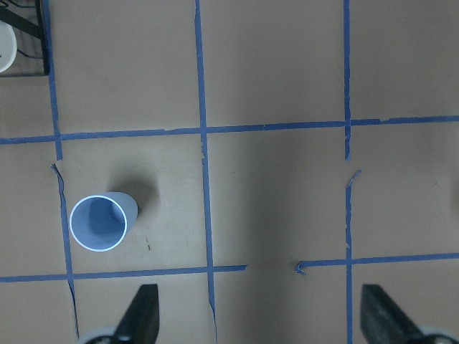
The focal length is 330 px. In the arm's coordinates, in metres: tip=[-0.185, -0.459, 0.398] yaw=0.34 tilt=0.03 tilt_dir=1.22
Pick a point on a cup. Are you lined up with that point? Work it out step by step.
Cup: at (102, 218)
Where the gripper would land: (235, 186)
Offset right in the picture ≈ -0.218 m
Offset up in the picture ≈ -0.048 m
Picture right, in the arm's axes = (cos(yaw), sin(yaw)) = (cos(0.34), sin(0.34)) = (0.943, 0.333)
Picture up, in the arm's axes = (-sin(yaw), cos(yaw)) = (-0.333, 0.943)
Move = offset right × picture right + offset up × picture up = -0.218 × (0.943, 0.333) + (-0.048) × (-0.333, 0.943) = (-0.190, -0.118) m
Goal = tip + move = (-0.185, -0.459) + (-0.190, -0.118) = (-0.375, -0.577) m
Distance to move = √((-0.190)² + (-0.118)²) = 0.224 m
Lined up (within 0.02 m)? 0.224 ≥ 0.02, so no
